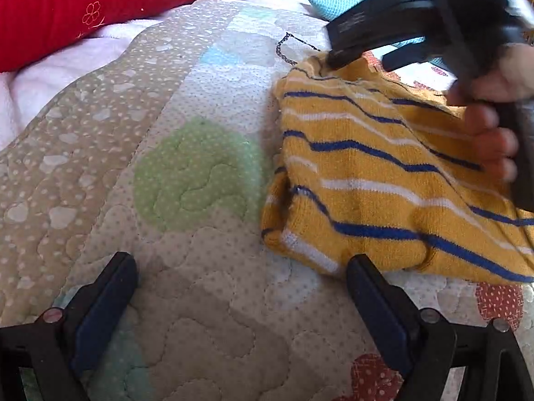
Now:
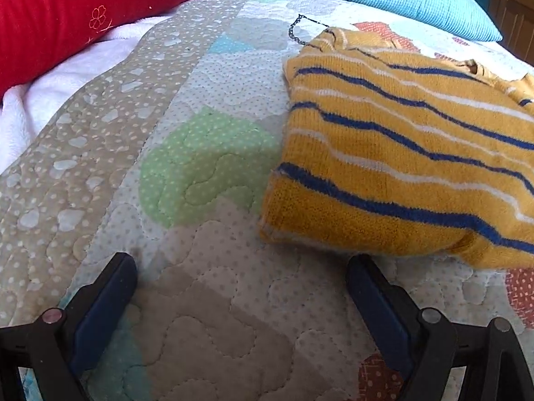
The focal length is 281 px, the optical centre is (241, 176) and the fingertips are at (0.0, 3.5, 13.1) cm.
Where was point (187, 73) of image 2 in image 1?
[179, 80]
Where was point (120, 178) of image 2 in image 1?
[114, 179]
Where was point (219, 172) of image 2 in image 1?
[213, 180]
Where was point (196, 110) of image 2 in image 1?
[188, 117]
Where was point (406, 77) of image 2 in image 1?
[384, 100]
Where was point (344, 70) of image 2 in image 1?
[331, 93]
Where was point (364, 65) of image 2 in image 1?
[347, 90]
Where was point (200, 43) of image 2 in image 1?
[192, 52]
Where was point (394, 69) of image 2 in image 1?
[374, 92]
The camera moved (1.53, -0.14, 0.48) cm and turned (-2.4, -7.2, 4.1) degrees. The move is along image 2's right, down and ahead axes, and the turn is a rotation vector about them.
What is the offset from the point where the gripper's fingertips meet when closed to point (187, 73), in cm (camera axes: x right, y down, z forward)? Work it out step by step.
Match in image 1: (179, 80)
Lens distortion: small
With the camera's turn undone = (179, 80) rotated by (2.4, 7.2, -4.1) degrees = (208, 72)
Disparity in x = 208 - 187 = 21 px
Pixels from centre = 208 - 241 = -33 px
Depth = (focal length * move right - pixels from centre * move ahead) / disparity = (281 * 1.53 - (-33) * 0.48) / 21 = (429.93 - (-15.84)) / 21 = 445.77 / 21 = 21.2 cm
Right of the camera ≈ -4.3 cm
Down from the camera ≈ -8.2 cm
From the fingertips = (right, down, depth) - fingertips = (-4.3, -8.2, 21.2) - (0.0, 3.5, 13.1) = (-4.3, -11.7, 8.1) cm
Is that point where the fingertips would close? no
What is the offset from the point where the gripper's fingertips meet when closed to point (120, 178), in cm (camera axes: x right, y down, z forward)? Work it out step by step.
Match in image 1: (114, 179)
Lens distortion: small
With the camera's turn undone = (114, 179) rotated by (2.4, 7.2, -4.1) degrees = (155, 175)
Disparity in x = 155 - 120 = 35 px
Pixels from centre = 155 - 241 = -86 px
Depth = (focal length * move right - pixels from centre * move ahead) / disparity = (281 * 1.53 - (-86) * 0.48) / 35 = (429.93 - (-41.28)) / 35 = 471.21 / 35 = 13.5 cm
Right of the camera ≈ -6.2 cm
Down from the camera ≈ 0.1 cm
From the fingertips = (right, down, depth) - fingertips = (-6.2, 0.1, 13.5) - (0.0, 3.5, 13.1) = (-6.2, -3.4, 0.4) cm
Is that point where the fingertips would close? no
